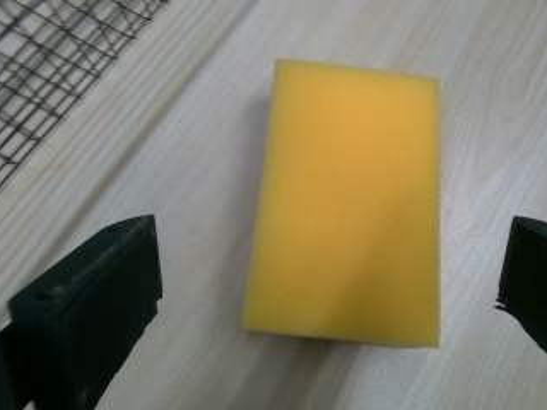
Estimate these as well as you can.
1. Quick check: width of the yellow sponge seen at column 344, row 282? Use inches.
Best guess: 2.6in.
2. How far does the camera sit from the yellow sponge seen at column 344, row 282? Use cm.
13.0cm.
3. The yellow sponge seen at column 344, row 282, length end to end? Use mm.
Best guess, 105mm.
